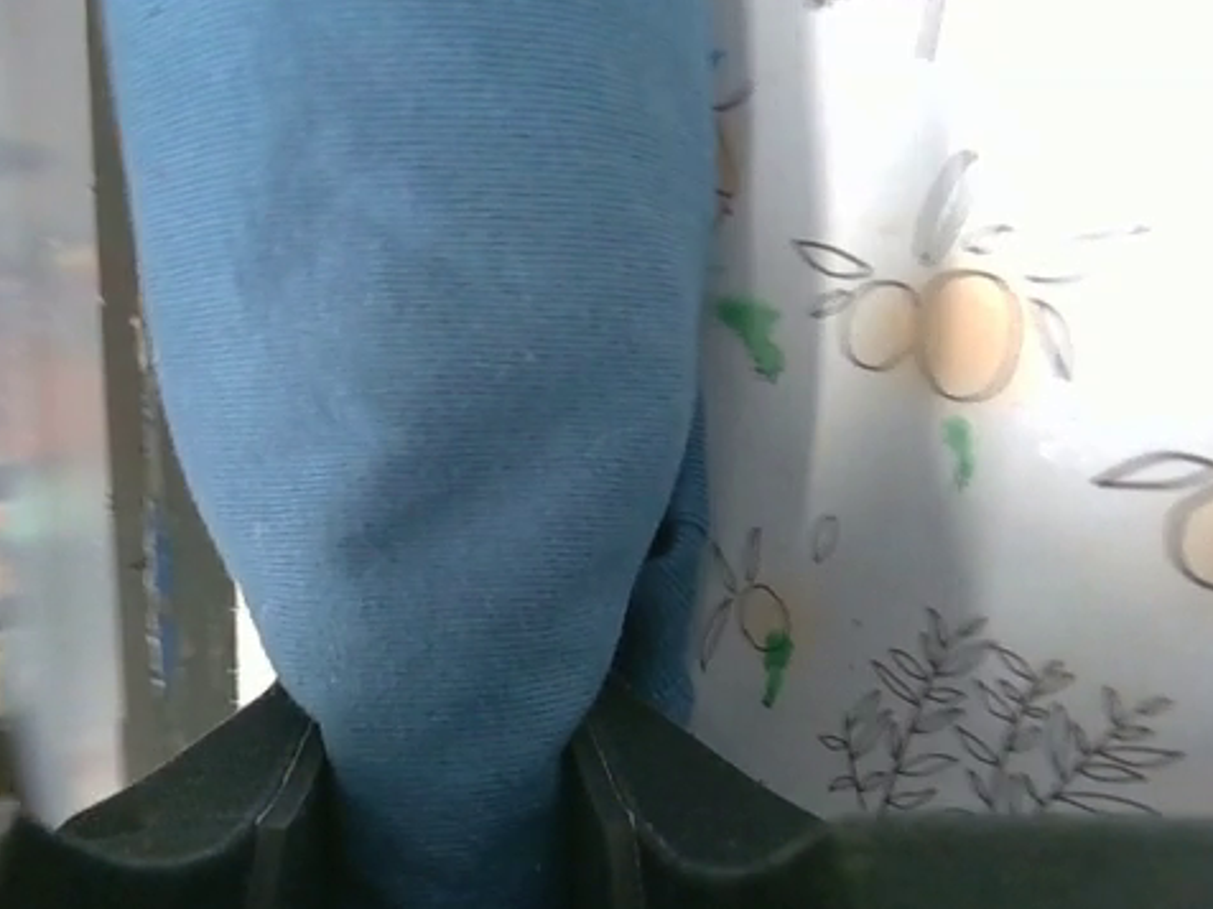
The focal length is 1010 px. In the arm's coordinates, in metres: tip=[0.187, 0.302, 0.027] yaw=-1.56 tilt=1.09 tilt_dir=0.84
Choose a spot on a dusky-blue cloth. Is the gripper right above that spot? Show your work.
Dusky-blue cloth: at (414, 108)
Spot straight below the gripper: (564, 610)
Gap right in the image: about 0.041 m, ignoring height (the point only appears left of the landing spot because of the viewpoint)
Gap up in the image: about 0.067 m
Image right, in the arm's axes = (cos(yaw), sin(yaw)) = (cos(-1.56), sin(-1.56)) = (0.011, -1.000)
Image up, in the arm's axes = (-sin(yaw), cos(yaw)) = (1.000, 0.011)
Move = gap right * image right + gap up * image up = 0.041 * (0.011, -1.000) + 0.067 * (1.000, 0.011) = (0.067, -0.040) m
Target = tip + move = (0.187, 0.302) + (0.067, -0.040) = (0.254, 0.262) m
Length of the move = sqrt(0.067^2 + (-0.040)^2) = 0.078 m
Lined up (within 0.02 m)? 0.078 >= 0.02, so no
